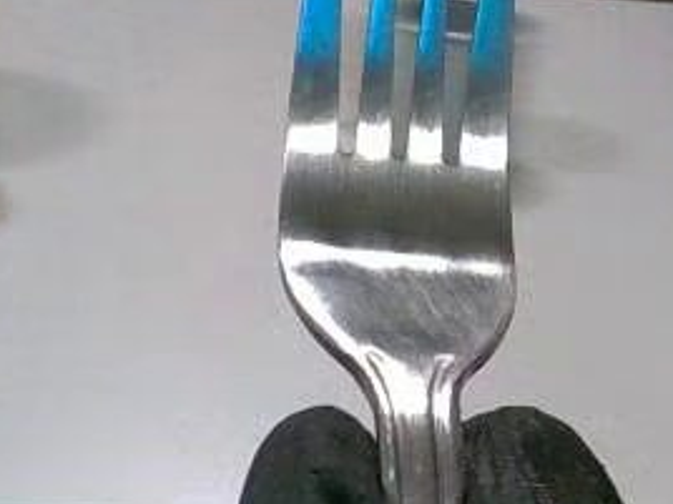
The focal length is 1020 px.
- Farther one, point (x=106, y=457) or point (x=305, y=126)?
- Point (x=106, y=457)
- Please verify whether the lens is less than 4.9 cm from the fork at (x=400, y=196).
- No
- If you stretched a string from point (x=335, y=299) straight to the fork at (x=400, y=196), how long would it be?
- 1.5 cm
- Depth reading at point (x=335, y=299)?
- 11.4 cm
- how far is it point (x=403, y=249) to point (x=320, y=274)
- 1.0 cm
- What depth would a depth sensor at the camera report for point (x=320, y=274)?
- 11.6 cm
